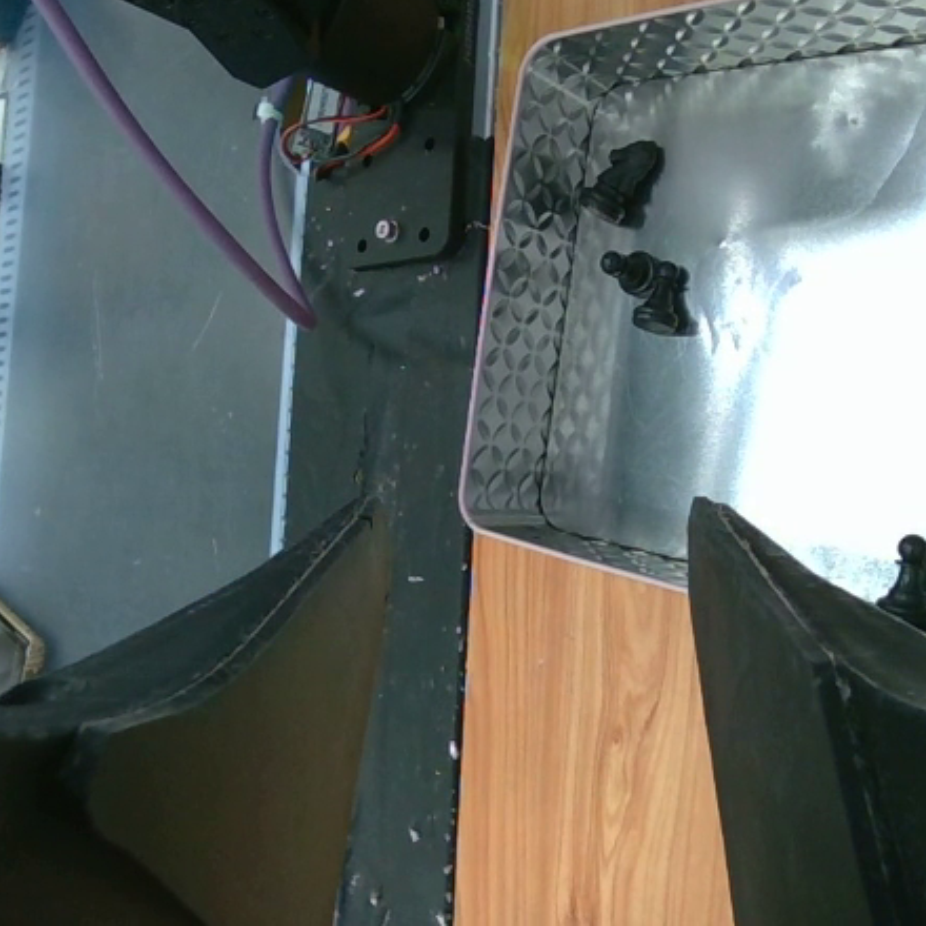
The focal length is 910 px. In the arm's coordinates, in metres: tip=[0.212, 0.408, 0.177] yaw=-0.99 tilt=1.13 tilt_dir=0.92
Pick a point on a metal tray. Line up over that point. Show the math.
Metal tray: pixel (870, 106)
Going straight down, the gripper lands at: (828, 531)
Error right in the picture ≈ 0.022 m
Error up in the picture ≈ 0.132 m
Picture right, in the arm's axes = (cos(yaw), sin(yaw)) = (cos(-0.99), sin(-0.99)) = (0.549, -0.836)
Picture up, in the arm's axes = (-sin(yaw), cos(yaw)) = (0.836, 0.549)
Move = error right × picture right + error up × picture up = 0.022 × (0.549, -0.836) + 0.132 × (0.836, 0.549) = (0.122, 0.054) m
Goal = tip + move = (0.212, 0.408) + (0.122, 0.054) = (0.334, 0.462) m
Length of the move = √(0.122² + 0.054²) = 0.133 m
Lined up to begin with (within 0.02 m)? 0.133 ≥ 0.02, so no
